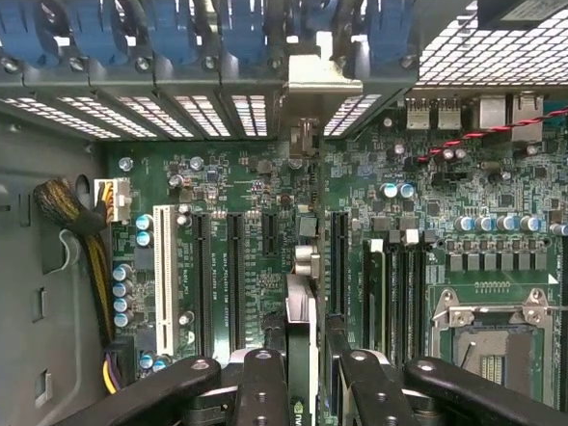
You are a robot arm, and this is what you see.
Query: How far does the spot at pixel 388,191 sit from the spot at pixel 331,24? Answer in cm. Roughly is fine.
Result: 12
Query: Could you check which is nearer to the camera, the spot at pixel 331,24 or the spot at pixel 349,162?
Result: spot at pixel 331,24
Query: the depth at the spot at pixel 388,191? Answer in cm. Roughly is fine.
Result: 22
Query: Tell me the distance from the camera to the spot at pixel 165,339. Answer in cm. Roughly is fine.
Result: 21
Query: Determine whether the spot at pixel 512,368 is located at a distance greater than 49 cm from the camera.
Result: no
Query: I need to know if the spot at pixel 125,137 is closer than 50 cm to the camera.
Result: yes
Query: distance from camera to the spot at pixel 400,21? Answer in cm. Roughly is fine.
Result: 10
